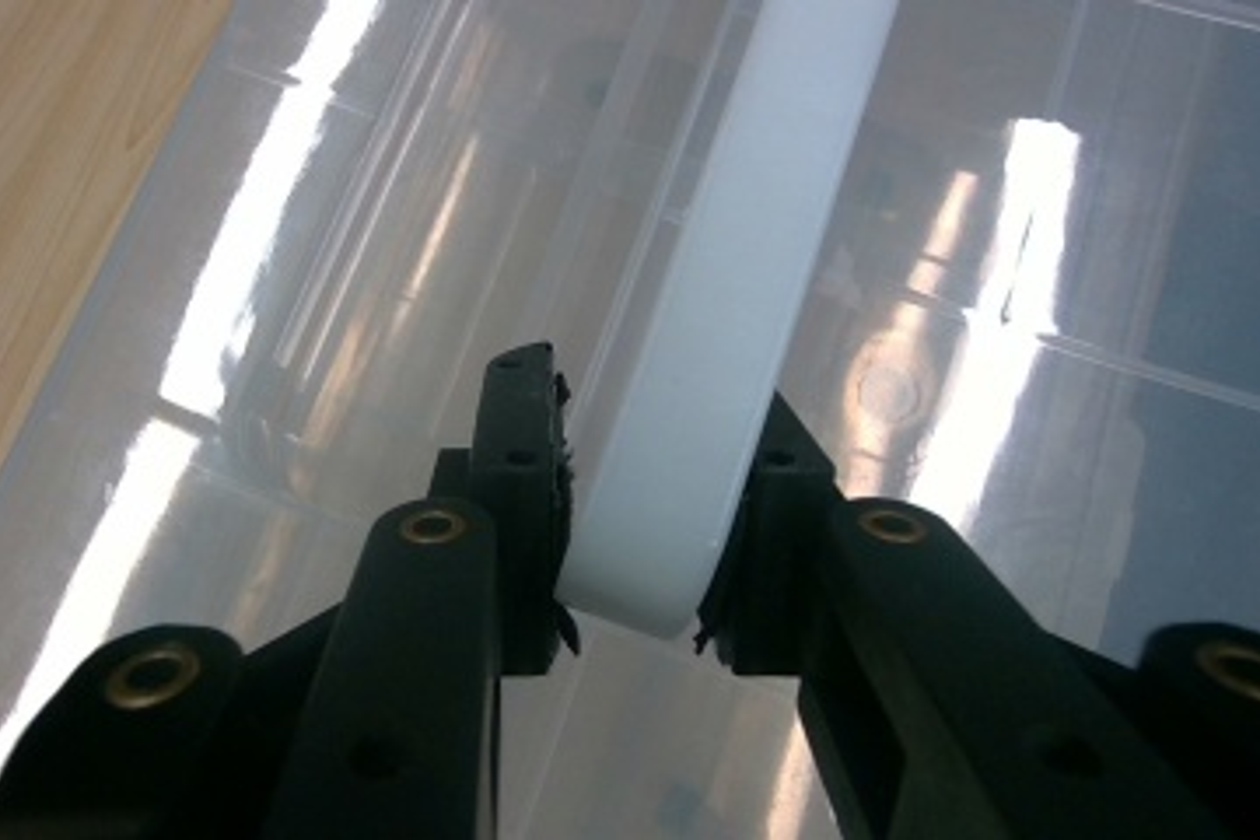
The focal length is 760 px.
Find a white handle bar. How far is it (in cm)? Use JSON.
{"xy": [729, 334], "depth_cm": 8.9}
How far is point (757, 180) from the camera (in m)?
0.09
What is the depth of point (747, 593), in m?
0.09
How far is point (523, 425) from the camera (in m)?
0.10
